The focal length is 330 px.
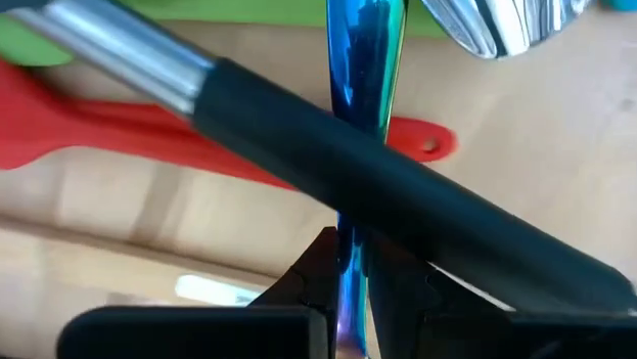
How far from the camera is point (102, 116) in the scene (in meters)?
0.115

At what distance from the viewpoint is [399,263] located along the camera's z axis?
7.7 cm

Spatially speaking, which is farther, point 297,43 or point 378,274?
point 297,43

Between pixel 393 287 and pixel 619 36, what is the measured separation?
0.420 ft

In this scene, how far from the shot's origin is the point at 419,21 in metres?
0.109

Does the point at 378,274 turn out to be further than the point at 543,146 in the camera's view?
No

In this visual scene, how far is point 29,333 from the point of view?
0.525ft

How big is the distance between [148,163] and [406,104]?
0.333 ft

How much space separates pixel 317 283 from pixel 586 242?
0.511 feet

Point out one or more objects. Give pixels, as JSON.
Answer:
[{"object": "black handle", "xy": [400, 206]}]

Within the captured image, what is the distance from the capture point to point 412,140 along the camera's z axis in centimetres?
12.5

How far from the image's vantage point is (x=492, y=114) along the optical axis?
0.128 metres

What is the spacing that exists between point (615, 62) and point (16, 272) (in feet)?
0.851

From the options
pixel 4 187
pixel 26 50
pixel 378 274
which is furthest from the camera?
pixel 4 187

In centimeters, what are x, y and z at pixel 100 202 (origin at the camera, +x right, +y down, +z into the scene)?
(-8.9, 0.9, 13.5)

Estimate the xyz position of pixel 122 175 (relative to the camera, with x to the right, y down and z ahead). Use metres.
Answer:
(-0.078, -0.002, 0.130)

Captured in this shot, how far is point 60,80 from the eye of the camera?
115 mm

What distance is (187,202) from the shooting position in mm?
136
